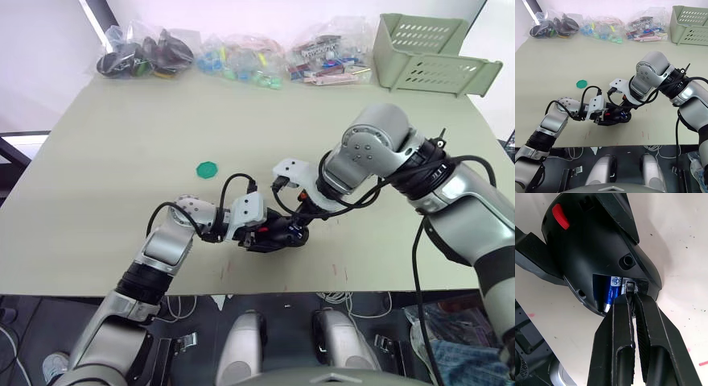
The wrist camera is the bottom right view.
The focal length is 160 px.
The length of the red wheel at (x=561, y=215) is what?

Measured end to end, the red wheel at (x=561, y=215) is approximately 0.017 m.

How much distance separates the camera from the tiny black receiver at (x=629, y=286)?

The tiny black receiver at (x=629, y=286) lies at roughly 0.103 m from the camera.

